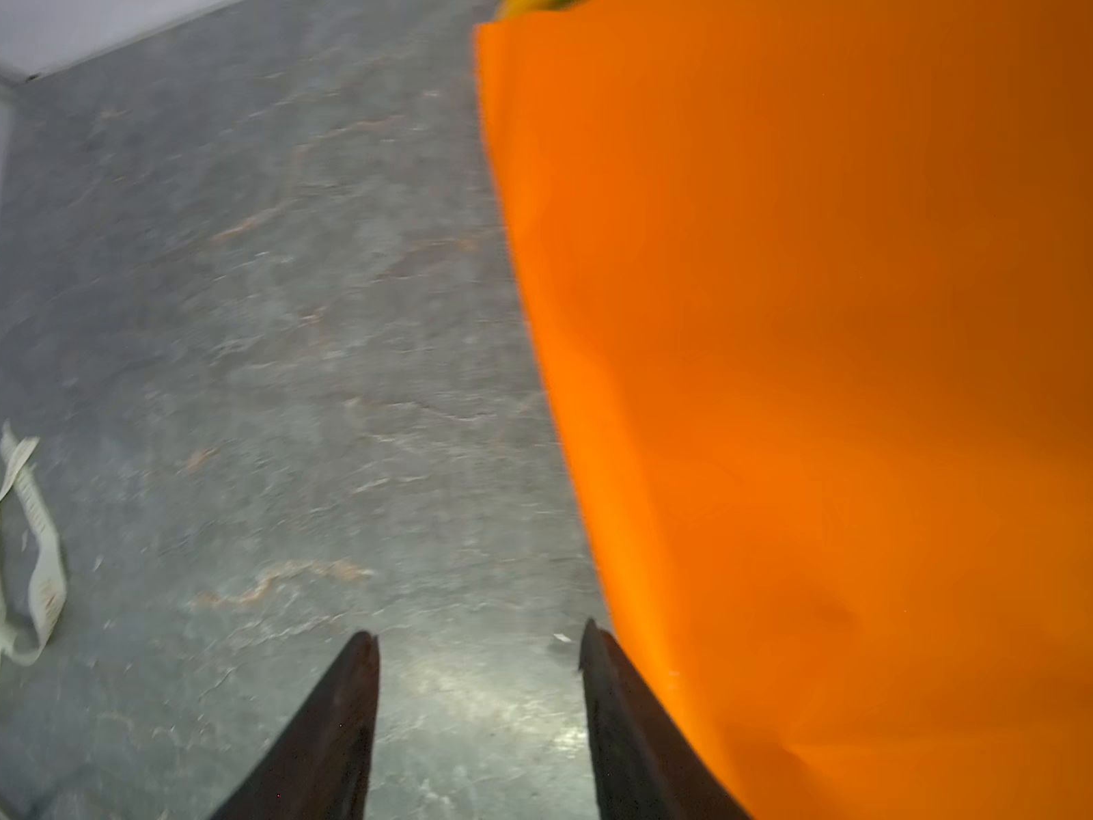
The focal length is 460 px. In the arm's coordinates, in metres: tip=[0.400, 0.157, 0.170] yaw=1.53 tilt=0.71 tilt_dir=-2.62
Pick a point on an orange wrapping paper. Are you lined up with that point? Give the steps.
Orange wrapping paper: pixel (820, 425)
Where the gripper would land if lowered vertically: (601, 536)
Error right in the picture ≈ 0.084 m
Error up in the picture ≈ 0.047 m
Picture right, in the arm's axes = (cos(yaw), sin(yaw)) = (cos(1.53), sin(1.53)) = (0.041, 0.999)
Picture up, in the arm's axes = (-sin(yaw), cos(yaw)) = (-0.999, 0.041)
Move = error right × picture right + error up × picture up = 0.084 × (0.041, 0.999) + 0.047 × (-0.999, 0.041) = (-0.044, 0.086) m
Target = tip + move = (0.400, 0.157) + (-0.044, 0.086) = (0.356, 0.243) m
Length of the move = √((-0.044)² + 0.086²) = 0.097 m
Lined up (within 0.02 m)? 0.097 ≥ 0.02, so no
